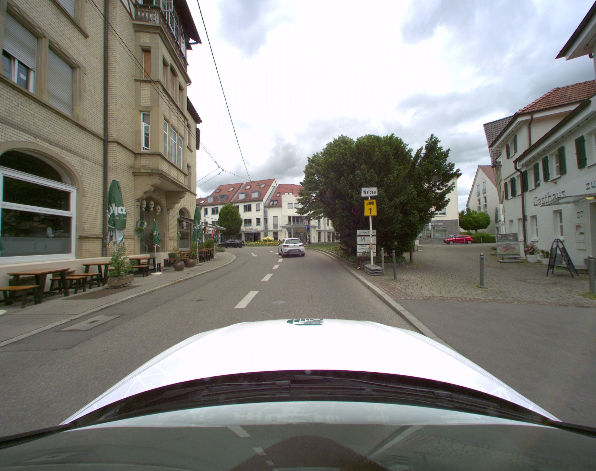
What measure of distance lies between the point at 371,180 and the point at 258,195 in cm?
4269

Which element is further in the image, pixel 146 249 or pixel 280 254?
pixel 280 254

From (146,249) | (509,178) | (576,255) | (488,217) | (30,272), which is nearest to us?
(30,272)

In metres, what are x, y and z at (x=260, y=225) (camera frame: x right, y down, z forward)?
(-9.29, -1.81, 49.65)

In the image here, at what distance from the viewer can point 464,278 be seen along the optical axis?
709 centimetres

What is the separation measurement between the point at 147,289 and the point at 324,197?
9.06 meters

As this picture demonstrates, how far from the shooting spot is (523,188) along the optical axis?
12761 mm

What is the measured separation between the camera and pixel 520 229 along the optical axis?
13660 millimetres

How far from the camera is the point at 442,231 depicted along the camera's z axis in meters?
38.6

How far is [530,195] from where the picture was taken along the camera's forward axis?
40.0 ft

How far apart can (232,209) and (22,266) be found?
4054 cm

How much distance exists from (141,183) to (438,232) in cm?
4277

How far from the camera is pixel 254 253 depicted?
75.2 ft

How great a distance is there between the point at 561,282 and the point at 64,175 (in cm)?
1573

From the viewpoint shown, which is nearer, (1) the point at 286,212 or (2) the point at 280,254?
(2) the point at 280,254

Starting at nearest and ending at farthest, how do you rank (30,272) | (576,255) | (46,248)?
(30,272), (46,248), (576,255)

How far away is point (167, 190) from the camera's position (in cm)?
1283

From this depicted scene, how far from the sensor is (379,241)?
11.9 m

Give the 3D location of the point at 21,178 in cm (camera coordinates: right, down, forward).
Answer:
(-752, -147, 598)

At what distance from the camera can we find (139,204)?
1035cm

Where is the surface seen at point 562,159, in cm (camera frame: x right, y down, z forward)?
(1081, -307, 926)

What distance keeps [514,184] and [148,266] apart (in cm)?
2070

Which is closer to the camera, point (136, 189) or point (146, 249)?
point (136, 189)
